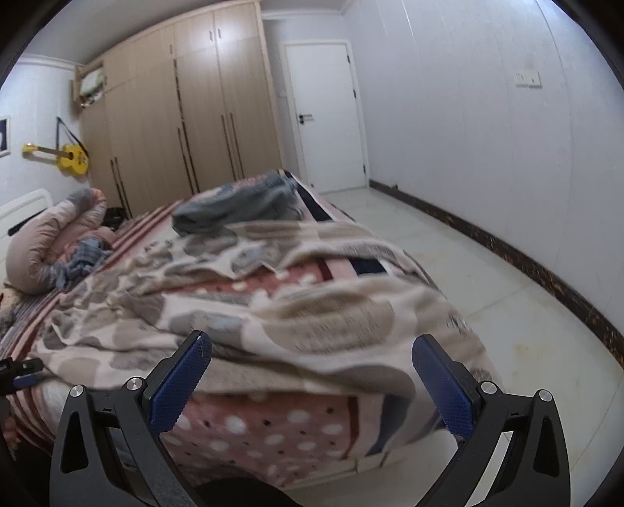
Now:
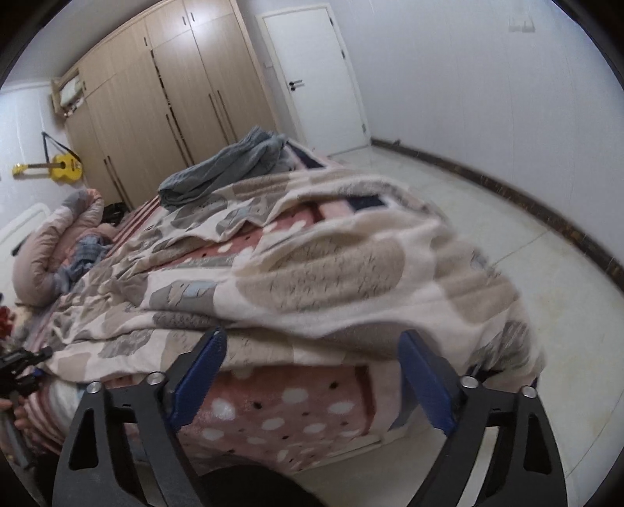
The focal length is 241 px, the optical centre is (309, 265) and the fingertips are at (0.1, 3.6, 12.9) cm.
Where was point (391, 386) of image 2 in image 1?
[373, 415]
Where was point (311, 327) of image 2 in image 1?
[322, 365]
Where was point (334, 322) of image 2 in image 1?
[339, 363]
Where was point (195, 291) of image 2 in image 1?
[222, 325]
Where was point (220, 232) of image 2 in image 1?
[234, 269]
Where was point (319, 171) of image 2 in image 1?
[326, 225]
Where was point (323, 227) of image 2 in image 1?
[333, 288]
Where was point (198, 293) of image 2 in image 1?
[225, 328]
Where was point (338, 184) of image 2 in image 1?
[344, 244]
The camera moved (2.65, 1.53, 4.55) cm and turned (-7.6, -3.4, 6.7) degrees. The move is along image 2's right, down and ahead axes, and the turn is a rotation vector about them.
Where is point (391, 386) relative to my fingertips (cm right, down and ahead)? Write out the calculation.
Match in image 1: (373, 415)
Lens distortion: too large to triangulate
Depth ≈ 16.8 cm
Right of the camera ≈ 6.6 cm
Down from the camera ≈ 9.7 cm
Offset = (right, down, depth) - fingertips = (6.6, 9.7, 16.8) - (0.1, 3.6, 12.9) = (6.5, 6.1, 3.9) cm
Between the fingers? no
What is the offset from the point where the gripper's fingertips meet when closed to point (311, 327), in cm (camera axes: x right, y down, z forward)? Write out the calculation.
Match in image 1: (322, 365)
Lens distortion: small
With the camera's turn undone = (322, 365) rotated by (7.6, 3.4, -6.7) degrees = (345, 327)
Shift in x = 345 - 311 = 34 px
Pixels from centre = 345 - 309 = 36 px
Depth = (focal length · move right - pixels from centre · move ahead) / shift = (241 · 2.65 - 36 · 4.55) / 34 = (638.65 - 163.8) / 34 = 474.85 / 34 = 14.0 cm
Right of the camera = (x - centre x) · depth / focal length = (311 - 309) · 14.0 / 241 = 0.1 cm
Down from the camera = (y - centre y) · depth / focal length = (327 - 265) · 14.0 / 241 = 3.6 cm
Offset = (right, down, depth) - fingertips = (0.1, 3.6, 14.0) - (0.1, 3.6, 12.9) = (0.0, 0.0, 1.1) cm
Between the fingers? maybe
